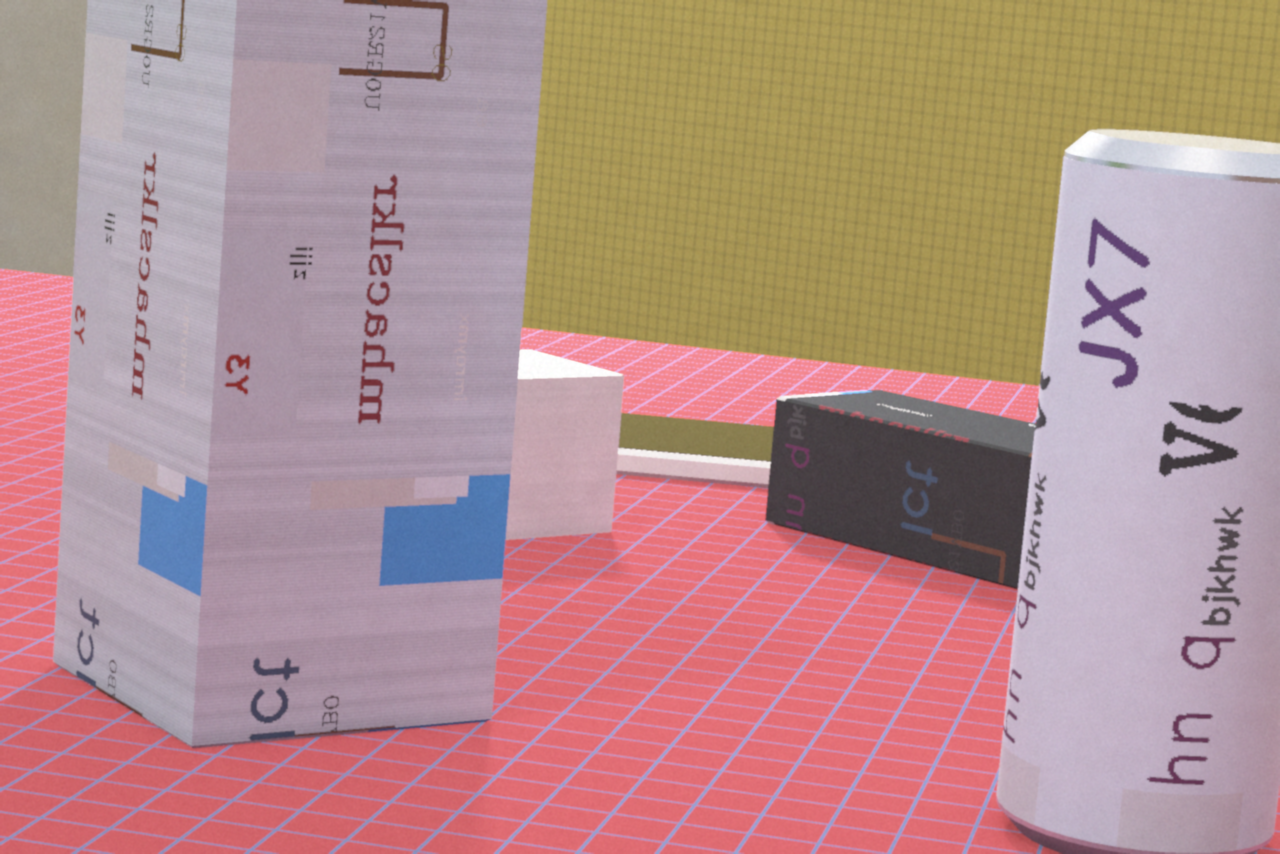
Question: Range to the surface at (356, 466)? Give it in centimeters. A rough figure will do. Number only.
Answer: 60

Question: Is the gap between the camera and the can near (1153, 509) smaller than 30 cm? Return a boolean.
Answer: False

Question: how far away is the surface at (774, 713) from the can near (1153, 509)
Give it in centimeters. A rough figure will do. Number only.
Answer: 13

